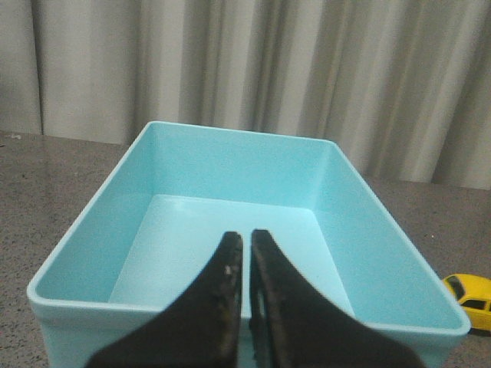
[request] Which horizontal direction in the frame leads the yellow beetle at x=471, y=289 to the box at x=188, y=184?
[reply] left
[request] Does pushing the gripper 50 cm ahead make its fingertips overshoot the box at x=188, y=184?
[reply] yep
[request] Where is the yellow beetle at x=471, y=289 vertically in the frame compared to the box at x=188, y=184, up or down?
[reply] down
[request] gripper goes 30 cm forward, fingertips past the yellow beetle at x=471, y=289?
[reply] yep
